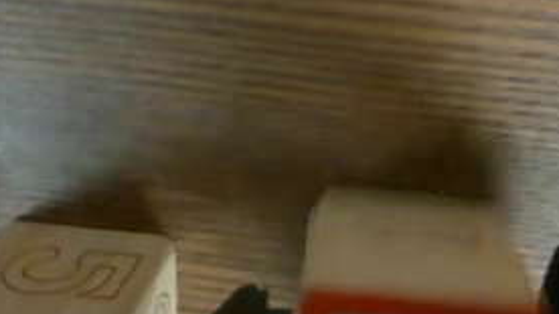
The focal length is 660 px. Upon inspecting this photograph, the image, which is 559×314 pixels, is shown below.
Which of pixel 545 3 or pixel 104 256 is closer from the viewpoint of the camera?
pixel 545 3

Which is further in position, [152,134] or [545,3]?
[152,134]

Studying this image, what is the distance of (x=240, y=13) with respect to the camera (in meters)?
0.10

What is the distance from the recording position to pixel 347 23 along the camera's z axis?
0.10 meters

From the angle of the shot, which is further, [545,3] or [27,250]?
[27,250]

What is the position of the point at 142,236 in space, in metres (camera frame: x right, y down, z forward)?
(-0.023, 0.013, 0.120)

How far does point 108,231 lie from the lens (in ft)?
0.40

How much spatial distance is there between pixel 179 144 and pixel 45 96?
0.02m

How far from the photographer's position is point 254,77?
0.11 meters

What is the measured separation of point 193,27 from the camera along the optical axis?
4.12 inches

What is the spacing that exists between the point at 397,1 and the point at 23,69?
0.204ft

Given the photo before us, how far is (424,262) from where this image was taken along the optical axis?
3.43 inches

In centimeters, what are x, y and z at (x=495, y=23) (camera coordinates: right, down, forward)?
(3.3, -2.0, 9.6)

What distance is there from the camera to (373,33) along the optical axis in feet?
0.33

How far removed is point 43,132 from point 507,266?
3.07 inches

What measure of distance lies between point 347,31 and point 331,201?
0.088 feet

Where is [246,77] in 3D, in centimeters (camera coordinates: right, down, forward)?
(-0.5, -1.3, 10.6)

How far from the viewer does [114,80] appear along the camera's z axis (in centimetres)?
11.1

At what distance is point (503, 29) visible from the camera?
0.10 meters

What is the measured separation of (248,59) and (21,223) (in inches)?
1.99
